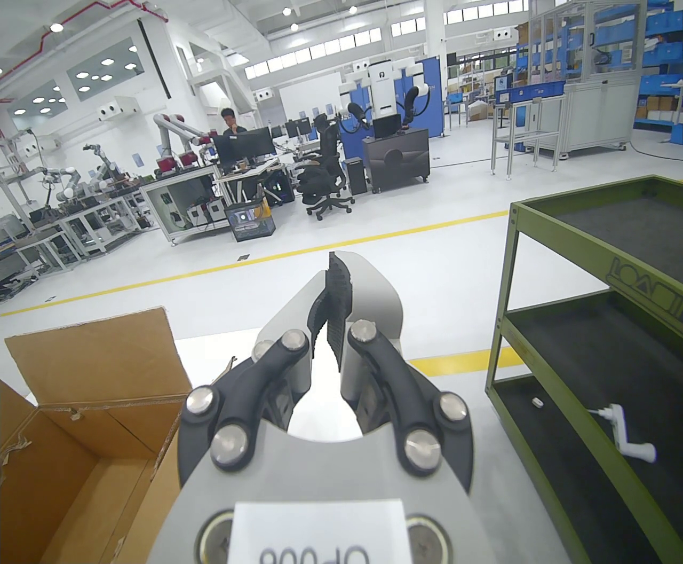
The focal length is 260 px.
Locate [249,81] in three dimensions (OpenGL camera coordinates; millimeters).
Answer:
(-1969, 4600, -5926)

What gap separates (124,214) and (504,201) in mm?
5894

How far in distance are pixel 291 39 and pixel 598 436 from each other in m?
8.028

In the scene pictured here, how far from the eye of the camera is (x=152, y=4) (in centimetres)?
362.8

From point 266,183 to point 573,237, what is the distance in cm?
373.1

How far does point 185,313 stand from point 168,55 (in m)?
5.002

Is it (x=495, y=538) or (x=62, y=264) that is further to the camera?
(x=62, y=264)

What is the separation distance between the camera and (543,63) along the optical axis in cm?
270.2

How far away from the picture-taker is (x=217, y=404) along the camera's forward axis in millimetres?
70

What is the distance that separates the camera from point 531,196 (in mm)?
2252

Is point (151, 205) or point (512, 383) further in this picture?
point (151, 205)

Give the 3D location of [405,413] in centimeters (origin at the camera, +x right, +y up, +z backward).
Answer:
(1.9, -3.6, -6.4)

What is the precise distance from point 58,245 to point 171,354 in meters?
5.597

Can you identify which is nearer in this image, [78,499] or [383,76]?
[78,499]

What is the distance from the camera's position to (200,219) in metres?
3.388

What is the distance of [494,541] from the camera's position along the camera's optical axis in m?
0.611

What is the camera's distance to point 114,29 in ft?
12.761

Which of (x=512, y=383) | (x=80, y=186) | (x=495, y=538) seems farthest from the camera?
(x=80, y=186)

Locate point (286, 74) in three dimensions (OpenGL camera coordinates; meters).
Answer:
(-1.072, 4.747, -5.903)

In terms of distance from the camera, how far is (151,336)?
0.999 feet

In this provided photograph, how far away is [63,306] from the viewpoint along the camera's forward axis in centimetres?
269.6

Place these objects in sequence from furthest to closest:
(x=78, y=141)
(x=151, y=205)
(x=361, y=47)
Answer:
(x=361, y=47) → (x=78, y=141) → (x=151, y=205)

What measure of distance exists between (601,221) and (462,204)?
216.5 centimetres
